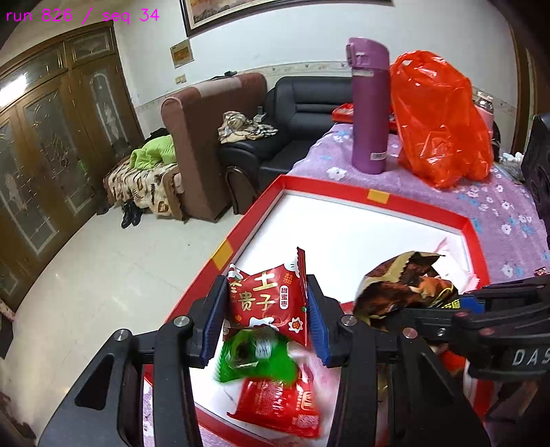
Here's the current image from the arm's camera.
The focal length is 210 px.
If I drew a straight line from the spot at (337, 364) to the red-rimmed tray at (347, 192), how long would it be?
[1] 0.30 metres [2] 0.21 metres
2

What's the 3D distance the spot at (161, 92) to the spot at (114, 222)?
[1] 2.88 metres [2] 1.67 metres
2

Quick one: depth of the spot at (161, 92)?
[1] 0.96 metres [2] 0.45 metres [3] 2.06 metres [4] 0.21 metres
3

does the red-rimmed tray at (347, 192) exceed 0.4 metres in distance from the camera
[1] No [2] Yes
1

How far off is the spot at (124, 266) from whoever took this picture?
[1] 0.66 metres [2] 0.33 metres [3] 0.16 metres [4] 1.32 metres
4

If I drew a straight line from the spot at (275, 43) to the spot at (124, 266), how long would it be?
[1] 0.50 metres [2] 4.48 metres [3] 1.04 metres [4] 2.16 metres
4

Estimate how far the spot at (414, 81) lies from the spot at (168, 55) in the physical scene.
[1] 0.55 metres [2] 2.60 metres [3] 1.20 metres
2

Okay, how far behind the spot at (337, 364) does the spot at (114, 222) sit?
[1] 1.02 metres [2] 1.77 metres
2

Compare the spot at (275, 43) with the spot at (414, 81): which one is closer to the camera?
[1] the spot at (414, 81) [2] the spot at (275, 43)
1

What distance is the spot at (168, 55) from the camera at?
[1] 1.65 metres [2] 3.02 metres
1

